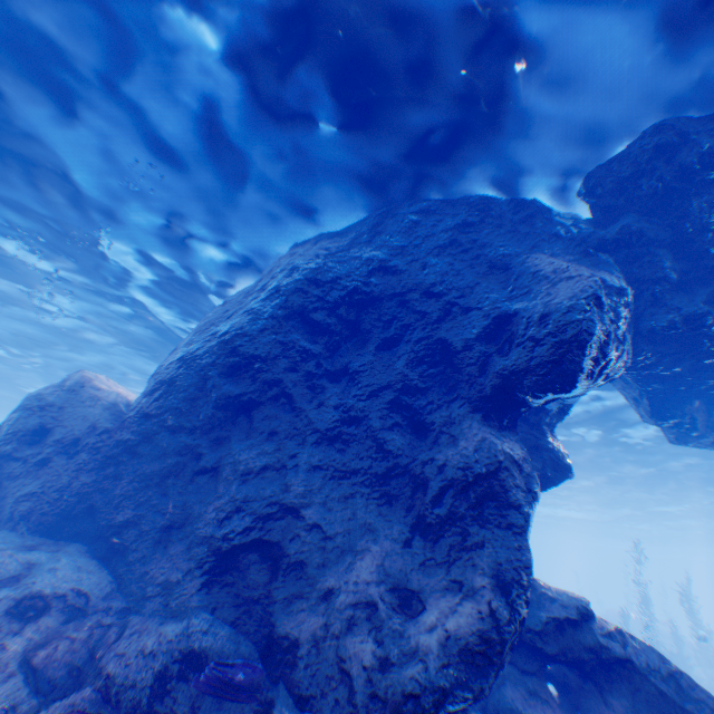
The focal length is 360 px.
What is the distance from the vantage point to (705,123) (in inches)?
243

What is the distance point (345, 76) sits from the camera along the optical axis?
6.38m

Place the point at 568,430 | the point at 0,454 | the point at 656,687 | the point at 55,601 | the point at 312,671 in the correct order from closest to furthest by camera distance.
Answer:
1. the point at 312,671
2. the point at 656,687
3. the point at 55,601
4. the point at 0,454
5. the point at 568,430

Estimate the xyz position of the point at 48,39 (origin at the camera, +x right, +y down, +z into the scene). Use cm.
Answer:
(-562, -578, 650)

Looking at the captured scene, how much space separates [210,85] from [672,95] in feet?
26.8

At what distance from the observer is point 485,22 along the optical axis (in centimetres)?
551

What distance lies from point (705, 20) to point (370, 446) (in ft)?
27.2

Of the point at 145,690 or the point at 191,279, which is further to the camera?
the point at 191,279

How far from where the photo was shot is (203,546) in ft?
19.9

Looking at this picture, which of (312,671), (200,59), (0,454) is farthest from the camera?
(0,454)

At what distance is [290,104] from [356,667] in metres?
9.10

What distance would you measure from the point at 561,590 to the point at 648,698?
1.55 m

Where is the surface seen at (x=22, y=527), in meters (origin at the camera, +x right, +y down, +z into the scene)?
(-6.66, 3.39, 7.12)

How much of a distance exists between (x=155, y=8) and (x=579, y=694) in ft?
43.6

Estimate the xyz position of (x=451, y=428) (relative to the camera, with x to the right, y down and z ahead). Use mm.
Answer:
(1722, 1314, 6520)

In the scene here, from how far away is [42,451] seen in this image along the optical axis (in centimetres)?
762

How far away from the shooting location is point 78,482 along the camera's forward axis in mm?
7184

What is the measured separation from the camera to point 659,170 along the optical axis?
21.3 ft

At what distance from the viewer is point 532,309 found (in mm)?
6301

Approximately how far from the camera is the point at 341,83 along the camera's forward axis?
648cm

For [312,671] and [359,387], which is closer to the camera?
[312,671]

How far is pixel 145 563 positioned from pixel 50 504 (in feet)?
8.18

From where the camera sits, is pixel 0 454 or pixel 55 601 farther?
pixel 0 454
